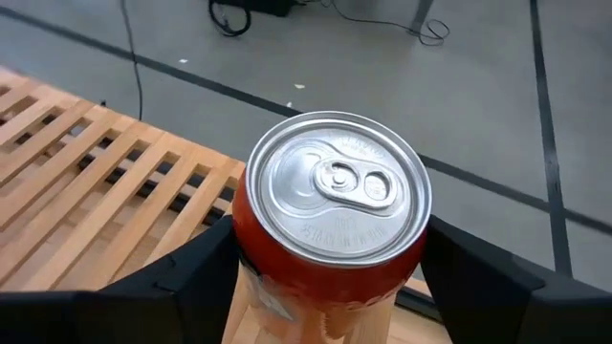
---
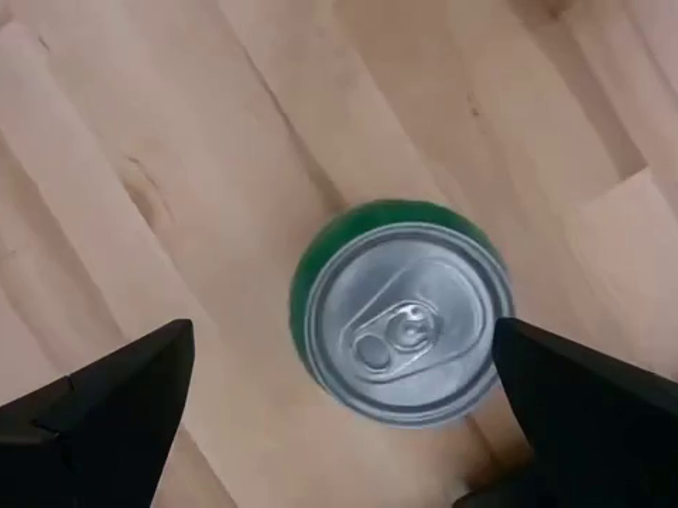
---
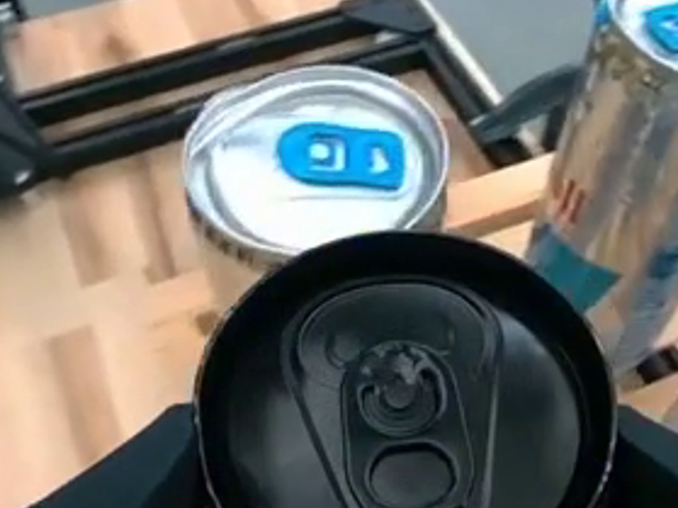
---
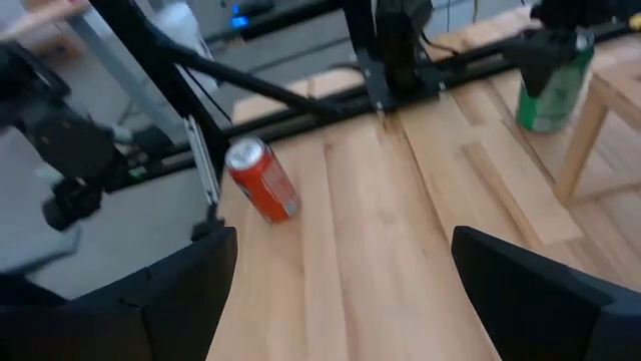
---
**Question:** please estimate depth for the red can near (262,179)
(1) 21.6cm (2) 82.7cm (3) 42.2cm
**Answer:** (3) 42.2cm

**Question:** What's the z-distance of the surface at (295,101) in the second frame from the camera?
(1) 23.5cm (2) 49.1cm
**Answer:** (1) 23.5cm

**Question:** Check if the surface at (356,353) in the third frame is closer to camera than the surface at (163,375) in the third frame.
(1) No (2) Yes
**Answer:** (2) Yes

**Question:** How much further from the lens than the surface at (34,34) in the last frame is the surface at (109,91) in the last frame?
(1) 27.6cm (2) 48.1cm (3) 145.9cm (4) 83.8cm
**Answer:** (3) 145.9cm

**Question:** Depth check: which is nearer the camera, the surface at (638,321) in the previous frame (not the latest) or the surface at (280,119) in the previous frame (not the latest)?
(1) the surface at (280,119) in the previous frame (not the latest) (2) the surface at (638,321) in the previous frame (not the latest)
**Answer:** (1) the surface at (280,119) in the previous frame (not the latest)

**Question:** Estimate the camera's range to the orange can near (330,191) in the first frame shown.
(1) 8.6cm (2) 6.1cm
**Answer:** (1) 8.6cm

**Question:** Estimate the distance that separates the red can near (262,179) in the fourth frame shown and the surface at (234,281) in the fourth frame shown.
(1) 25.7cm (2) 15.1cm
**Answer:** (2) 15.1cm

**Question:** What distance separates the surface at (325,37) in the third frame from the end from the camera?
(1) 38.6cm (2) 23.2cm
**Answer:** (2) 23.2cm

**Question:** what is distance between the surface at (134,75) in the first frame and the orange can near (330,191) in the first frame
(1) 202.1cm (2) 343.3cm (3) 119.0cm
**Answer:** (1) 202.1cm

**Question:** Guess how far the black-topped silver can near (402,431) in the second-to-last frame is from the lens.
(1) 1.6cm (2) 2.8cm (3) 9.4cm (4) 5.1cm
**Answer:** (3) 9.4cm

